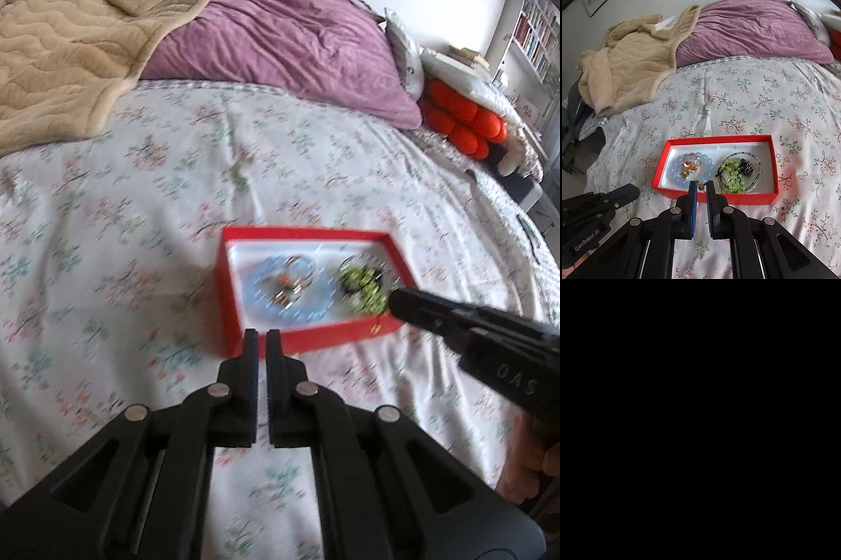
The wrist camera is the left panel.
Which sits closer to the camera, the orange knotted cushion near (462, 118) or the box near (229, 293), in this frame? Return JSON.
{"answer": "box"}
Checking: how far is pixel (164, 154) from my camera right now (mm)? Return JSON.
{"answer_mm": 289}
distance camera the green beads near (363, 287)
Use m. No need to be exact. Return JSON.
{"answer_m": 0.22}
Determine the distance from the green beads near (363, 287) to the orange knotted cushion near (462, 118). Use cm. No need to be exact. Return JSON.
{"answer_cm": 94}
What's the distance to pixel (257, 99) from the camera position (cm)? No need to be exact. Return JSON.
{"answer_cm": 39}
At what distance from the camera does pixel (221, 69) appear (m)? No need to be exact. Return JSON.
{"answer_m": 0.42}
